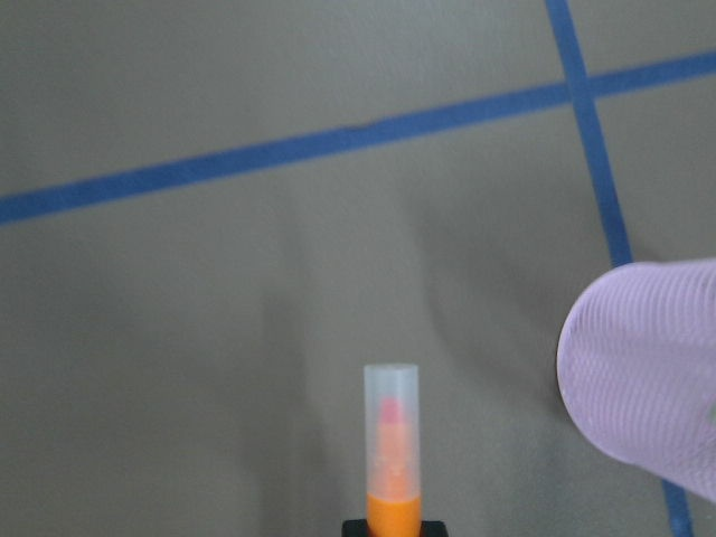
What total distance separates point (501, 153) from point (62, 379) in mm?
195

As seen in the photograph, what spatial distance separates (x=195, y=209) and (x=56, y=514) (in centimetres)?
12.6

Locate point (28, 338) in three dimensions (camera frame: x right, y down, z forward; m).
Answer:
(-0.124, 0.025, 0.195)

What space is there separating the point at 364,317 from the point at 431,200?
5.5 centimetres

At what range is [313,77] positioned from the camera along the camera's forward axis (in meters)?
0.21

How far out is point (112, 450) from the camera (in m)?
0.20

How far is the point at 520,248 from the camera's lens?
0.22 metres

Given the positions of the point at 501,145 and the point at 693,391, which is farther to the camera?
the point at 501,145

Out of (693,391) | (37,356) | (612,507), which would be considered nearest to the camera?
(693,391)

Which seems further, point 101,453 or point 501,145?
point 501,145

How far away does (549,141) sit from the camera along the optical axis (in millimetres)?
220

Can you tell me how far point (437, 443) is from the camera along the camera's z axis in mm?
210

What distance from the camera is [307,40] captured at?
0.691 ft

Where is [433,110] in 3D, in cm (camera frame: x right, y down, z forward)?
(3.1, -6.7, 21.5)

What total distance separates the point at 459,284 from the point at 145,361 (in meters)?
0.13

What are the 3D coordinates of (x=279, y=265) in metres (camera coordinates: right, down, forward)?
(-0.031, -0.002, 0.206)

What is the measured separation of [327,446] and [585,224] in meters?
0.14

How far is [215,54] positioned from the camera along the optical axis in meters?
0.21

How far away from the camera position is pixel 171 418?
0.654ft

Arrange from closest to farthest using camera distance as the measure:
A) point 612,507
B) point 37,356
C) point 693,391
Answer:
point 693,391, point 37,356, point 612,507

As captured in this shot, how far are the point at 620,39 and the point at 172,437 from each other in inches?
9.80

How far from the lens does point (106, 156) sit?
20.1cm

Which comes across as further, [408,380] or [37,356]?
[37,356]
